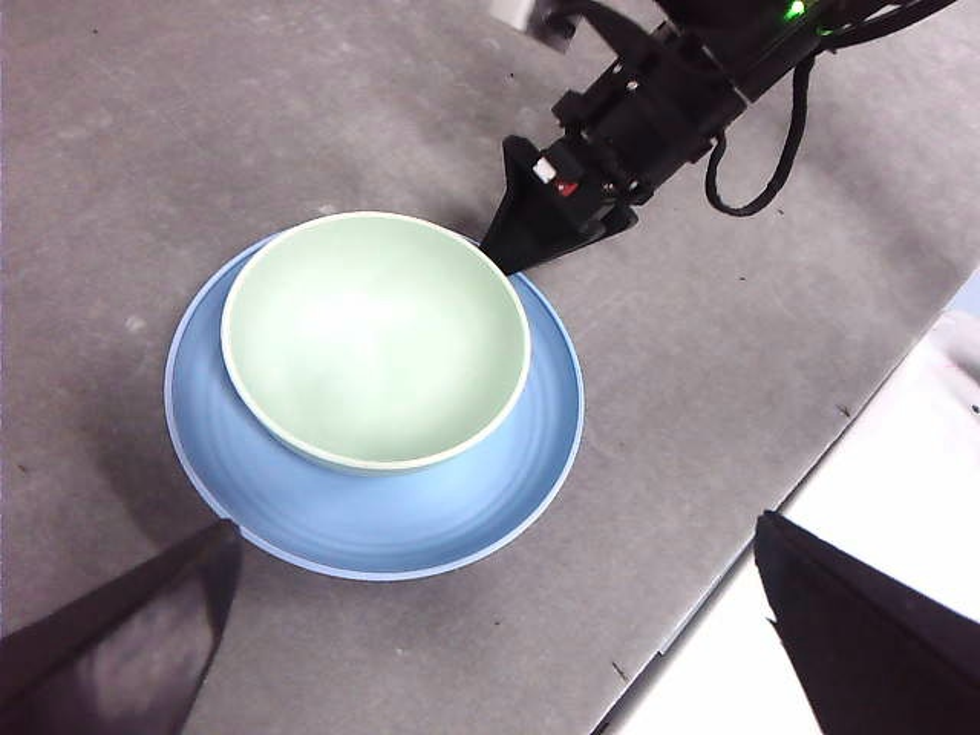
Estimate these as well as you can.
[INFO] the bowl at column 377, row 337 lateral position vs fingertips: 2.7 inches left
[INFO] the plate at column 383, row 529 ahead of fingertips along the tool axis: 6.7 inches
[INFO] required lateral move for the plate at column 383, row 529: Left
[INFO] the bowl at column 377, row 337 depth along approach from fingertips: 9.9 inches
